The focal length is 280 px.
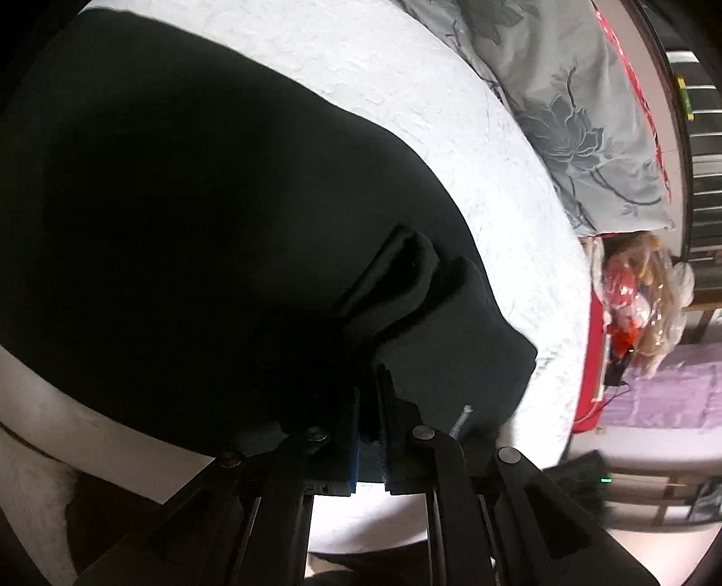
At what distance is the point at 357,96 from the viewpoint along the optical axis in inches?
7.09

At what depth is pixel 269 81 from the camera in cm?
12.3

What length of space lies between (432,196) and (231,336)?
160mm

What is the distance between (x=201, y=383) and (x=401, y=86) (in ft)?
0.961

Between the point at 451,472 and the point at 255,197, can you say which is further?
the point at 255,197

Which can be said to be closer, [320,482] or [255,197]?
[320,482]

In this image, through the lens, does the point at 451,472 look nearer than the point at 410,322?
Yes

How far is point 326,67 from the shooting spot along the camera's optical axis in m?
0.165

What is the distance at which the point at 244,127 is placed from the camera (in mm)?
117

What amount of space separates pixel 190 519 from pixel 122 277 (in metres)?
0.107

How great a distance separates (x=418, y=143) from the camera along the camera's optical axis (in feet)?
0.710

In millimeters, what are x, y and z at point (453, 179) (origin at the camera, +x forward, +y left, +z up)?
(242, -88, 124)

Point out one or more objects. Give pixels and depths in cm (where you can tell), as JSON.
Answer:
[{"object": "grey floral pillow", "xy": [578, 117]}, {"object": "pants", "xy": [203, 217], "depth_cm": 11.4}, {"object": "white bed", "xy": [451, 117], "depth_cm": 25.1}]

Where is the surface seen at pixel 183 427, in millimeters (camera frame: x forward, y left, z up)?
(113, 91, -61)

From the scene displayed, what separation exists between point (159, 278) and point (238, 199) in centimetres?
5.4

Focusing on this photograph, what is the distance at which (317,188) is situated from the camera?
0.138 meters

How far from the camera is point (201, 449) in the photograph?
0.382 feet

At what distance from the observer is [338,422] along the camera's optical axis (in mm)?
91
